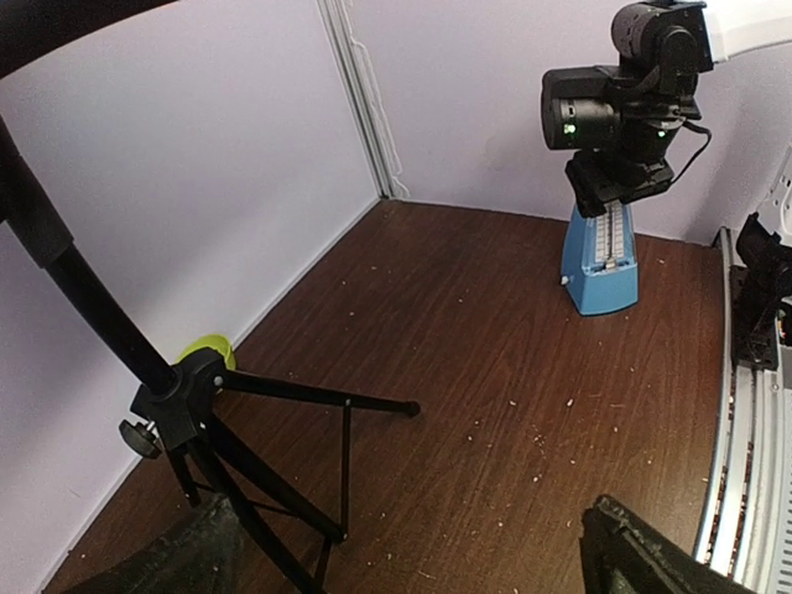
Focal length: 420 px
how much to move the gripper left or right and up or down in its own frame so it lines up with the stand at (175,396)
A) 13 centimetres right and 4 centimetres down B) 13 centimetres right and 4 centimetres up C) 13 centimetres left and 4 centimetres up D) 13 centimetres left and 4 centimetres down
D) 13 centimetres left and 4 centimetres down
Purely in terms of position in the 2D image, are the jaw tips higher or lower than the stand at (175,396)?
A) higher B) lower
B) lower
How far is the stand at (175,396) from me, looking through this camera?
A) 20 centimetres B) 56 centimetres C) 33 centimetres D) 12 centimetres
A) 20 centimetres
